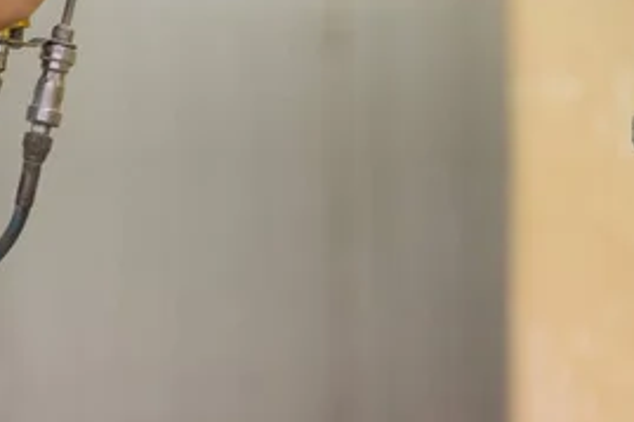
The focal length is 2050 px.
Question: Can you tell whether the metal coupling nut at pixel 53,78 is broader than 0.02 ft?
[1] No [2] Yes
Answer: [2] Yes

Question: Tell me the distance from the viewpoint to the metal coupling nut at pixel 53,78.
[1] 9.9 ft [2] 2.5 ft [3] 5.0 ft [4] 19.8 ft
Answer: [3] 5.0 ft

